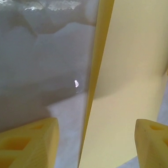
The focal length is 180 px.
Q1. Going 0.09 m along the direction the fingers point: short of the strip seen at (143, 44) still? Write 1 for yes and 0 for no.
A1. 0

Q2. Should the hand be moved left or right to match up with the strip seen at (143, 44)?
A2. right

